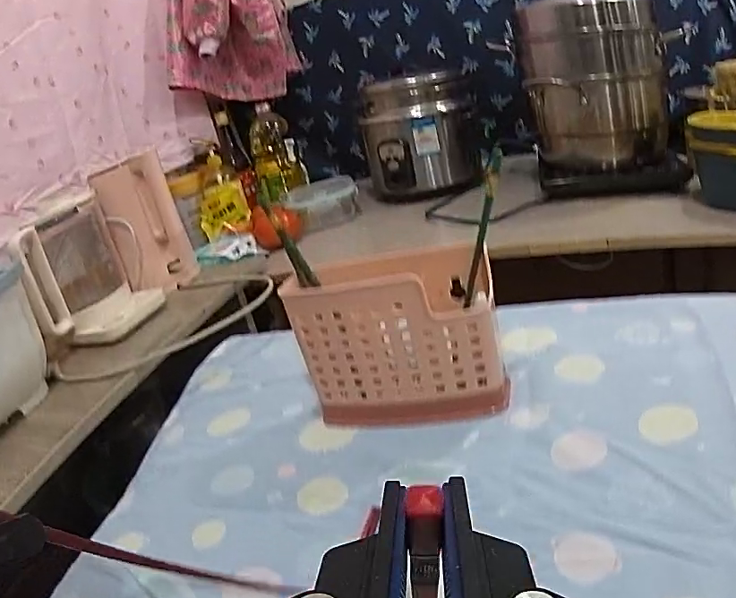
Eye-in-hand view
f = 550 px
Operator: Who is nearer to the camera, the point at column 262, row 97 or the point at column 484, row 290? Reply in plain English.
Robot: Closer: the point at column 484, row 290
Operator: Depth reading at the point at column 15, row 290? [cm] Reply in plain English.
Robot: I'd say 61.0 cm.
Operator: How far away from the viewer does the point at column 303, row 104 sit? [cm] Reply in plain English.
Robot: 143.9 cm.
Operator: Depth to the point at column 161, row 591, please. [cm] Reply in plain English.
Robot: It's roughly 38.2 cm from the lens.
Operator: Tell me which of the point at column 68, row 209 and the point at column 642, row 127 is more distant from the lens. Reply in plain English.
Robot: The point at column 642, row 127, by depth.
